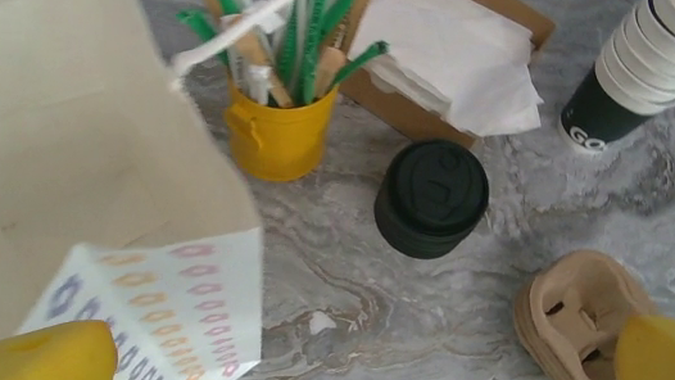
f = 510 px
The brown two-cup pulp carrier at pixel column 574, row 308 would end up on which side, right or left, if the picture were turned through 360°?
Answer: right
If the brown two-cup pulp carrier tows the black coffee cup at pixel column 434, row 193 behind it, which way is the pair heading in the image, left or right?
Answer: right
